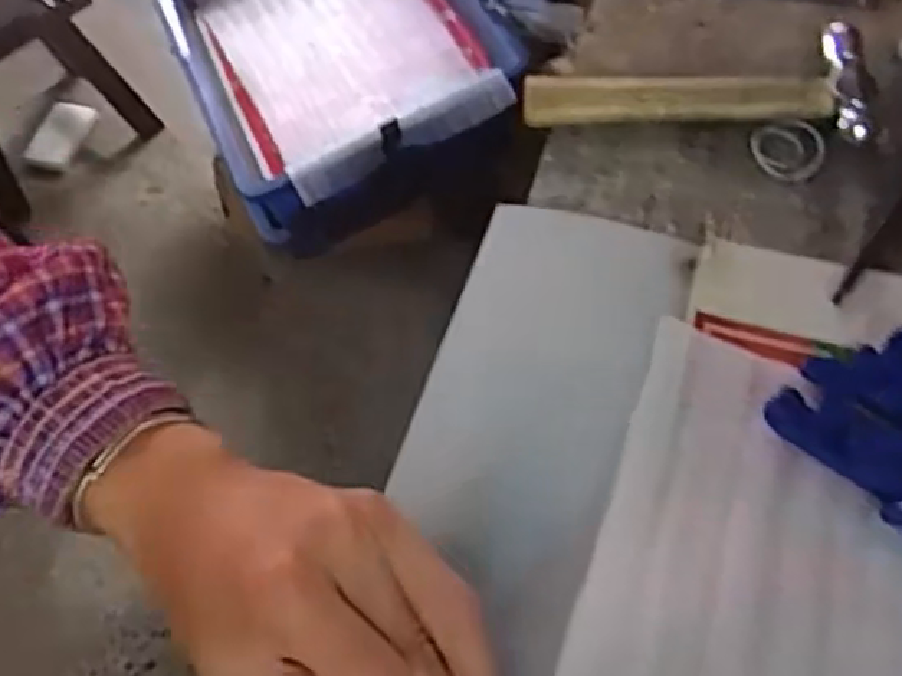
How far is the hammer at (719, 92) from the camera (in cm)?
44.0
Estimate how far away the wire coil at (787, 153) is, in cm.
42.8
